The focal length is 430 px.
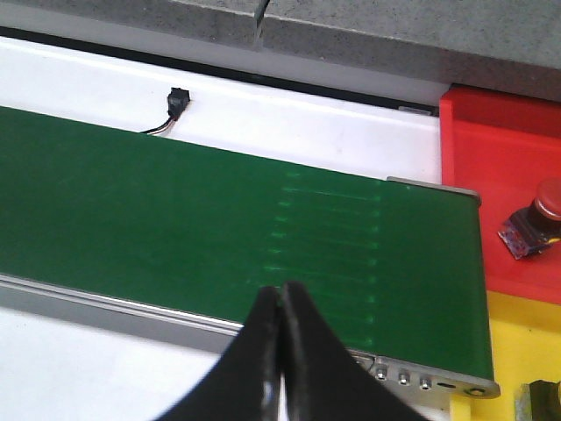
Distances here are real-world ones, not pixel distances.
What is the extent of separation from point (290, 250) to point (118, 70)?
14.05 inches

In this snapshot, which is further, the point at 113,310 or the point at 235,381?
the point at 113,310

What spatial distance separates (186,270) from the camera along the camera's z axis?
1.003ft

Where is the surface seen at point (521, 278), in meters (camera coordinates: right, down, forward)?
(0.220, 0.071, 0.395)

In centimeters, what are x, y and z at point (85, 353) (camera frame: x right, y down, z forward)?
(-14.9, 11.9, 33.7)

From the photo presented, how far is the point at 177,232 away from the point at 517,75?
1.228 ft

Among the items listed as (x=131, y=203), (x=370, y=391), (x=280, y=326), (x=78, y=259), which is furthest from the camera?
(x=131, y=203)

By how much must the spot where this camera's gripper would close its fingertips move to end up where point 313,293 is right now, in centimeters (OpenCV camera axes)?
(2.2, 3.3, 18.5)

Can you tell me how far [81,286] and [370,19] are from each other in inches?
14.90

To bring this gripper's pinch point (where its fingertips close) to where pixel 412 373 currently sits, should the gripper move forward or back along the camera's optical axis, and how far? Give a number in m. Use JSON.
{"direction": "forward", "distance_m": 0.161}

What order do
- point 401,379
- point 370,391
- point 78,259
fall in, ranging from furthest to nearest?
point 78,259 → point 401,379 → point 370,391

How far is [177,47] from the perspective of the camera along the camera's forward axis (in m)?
0.53

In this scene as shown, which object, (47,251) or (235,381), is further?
(47,251)

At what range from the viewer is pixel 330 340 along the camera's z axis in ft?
0.28

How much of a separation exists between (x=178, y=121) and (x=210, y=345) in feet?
0.87

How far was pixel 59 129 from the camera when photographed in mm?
376

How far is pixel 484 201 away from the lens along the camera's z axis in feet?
1.46

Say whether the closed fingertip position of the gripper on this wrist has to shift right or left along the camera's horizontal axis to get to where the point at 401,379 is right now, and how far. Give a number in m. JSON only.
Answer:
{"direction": "right", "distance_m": 0.077}

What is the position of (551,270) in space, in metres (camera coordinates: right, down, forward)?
(0.253, 0.065, 0.401)

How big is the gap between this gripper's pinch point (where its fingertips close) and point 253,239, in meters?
0.21

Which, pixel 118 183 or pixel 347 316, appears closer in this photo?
pixel 347 316

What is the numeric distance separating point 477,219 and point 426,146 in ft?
0.53

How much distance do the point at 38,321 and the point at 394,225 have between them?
294 millimetres

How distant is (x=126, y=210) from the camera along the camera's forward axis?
333mm

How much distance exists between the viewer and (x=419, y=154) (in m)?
0.48

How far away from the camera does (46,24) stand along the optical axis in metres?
0.54

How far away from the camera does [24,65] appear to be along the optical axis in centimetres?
53.2
